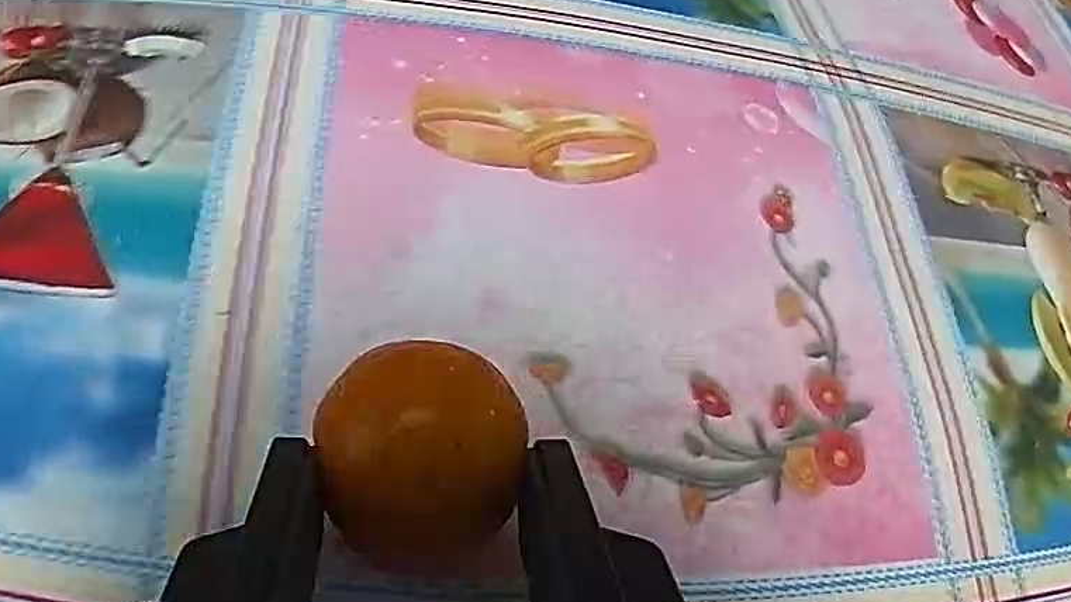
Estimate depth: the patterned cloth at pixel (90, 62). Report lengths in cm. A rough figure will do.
around 18 centimeters
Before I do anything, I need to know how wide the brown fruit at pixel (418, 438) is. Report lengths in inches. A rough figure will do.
around 1 inch
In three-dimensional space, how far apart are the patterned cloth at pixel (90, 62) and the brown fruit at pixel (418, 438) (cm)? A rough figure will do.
around 12 centimeters
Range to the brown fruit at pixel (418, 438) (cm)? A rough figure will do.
around 11 centimeters
